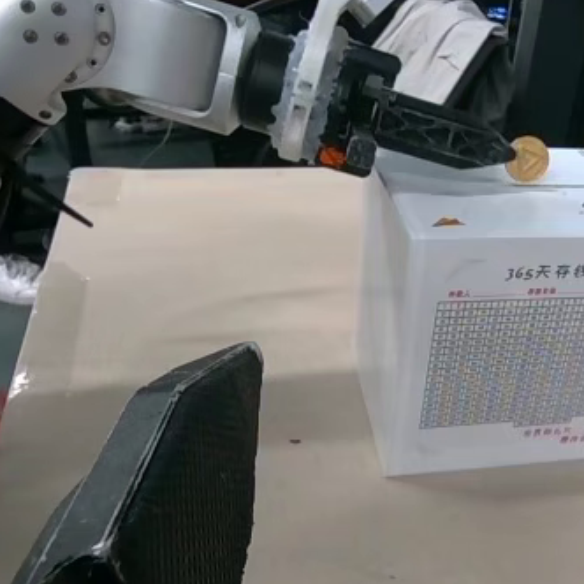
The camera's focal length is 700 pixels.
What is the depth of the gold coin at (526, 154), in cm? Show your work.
Actual span ≈ 2.3 cm
Opposite edges: (526, 136), (526, 182)
Apparent span = 182 − 136 = 46 px
Distance = focal length × actual span / apparent span = 700 × 2.3 / 46 = 35.0 cm
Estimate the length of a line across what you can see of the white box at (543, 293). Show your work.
Actual span ≈ 15.4 cm
Opposite edges: (541, 180), (546, 460)
Apparent span = √((546 − 541)² + (460 − 180)²) = 280 px
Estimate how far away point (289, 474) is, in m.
0.370
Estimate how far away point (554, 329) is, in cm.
33.6
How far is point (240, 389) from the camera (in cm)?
9.5
